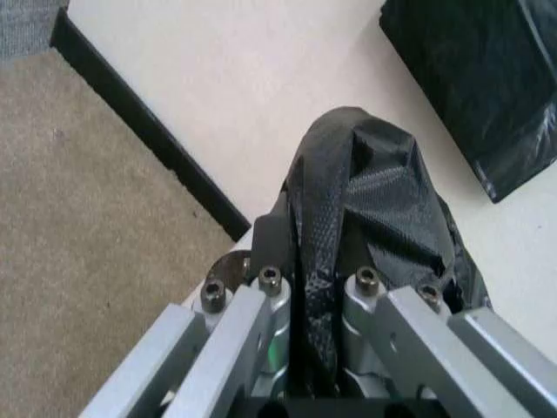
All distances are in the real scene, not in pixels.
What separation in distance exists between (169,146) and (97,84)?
0.150 meters

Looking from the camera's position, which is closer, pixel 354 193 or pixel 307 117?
pixel 354 193

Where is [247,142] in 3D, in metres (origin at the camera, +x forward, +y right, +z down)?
(0.523, -0.055, -0.095)

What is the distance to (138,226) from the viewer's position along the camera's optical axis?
468mm

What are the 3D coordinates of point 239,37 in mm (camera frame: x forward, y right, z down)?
(454, -61, -209)

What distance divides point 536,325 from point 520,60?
16.24 inches

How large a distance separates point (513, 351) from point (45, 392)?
406 millimetres

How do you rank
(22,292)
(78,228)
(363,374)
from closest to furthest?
(363,374), (22,292), (78,228)

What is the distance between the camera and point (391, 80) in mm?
437

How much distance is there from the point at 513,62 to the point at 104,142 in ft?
2.046

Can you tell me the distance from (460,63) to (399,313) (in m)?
0.407

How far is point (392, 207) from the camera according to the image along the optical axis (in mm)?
132

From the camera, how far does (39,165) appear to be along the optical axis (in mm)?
396

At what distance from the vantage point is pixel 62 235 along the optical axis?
14.94 inches

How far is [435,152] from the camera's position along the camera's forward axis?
1.525 ft

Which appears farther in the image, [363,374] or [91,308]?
[91,308]

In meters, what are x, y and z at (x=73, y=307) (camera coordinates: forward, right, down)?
(0.353, -0.259, 0.093)

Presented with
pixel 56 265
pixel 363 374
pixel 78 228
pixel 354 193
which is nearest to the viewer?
pixel 363 374

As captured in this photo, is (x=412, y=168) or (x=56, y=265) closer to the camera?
(x=412, y=168)

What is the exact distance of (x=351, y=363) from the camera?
93 mm

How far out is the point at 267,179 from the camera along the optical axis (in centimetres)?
54.6

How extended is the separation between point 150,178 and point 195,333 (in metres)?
0.506

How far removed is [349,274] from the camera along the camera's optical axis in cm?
9.5
